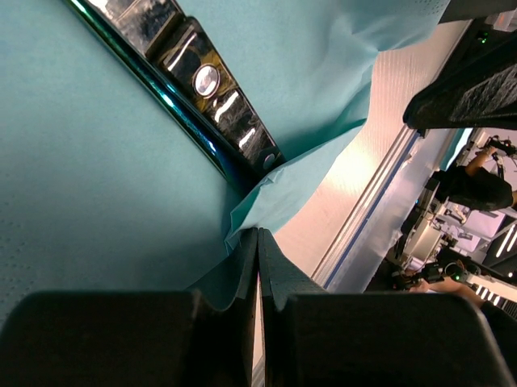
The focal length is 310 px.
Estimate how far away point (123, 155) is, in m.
0.079
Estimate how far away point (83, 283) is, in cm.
8.9
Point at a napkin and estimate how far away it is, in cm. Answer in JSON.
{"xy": [89, 177], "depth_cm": 7.5}
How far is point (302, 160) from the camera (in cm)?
13.7
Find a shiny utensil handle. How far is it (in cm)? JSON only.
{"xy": [198, 81], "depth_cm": 6.8}
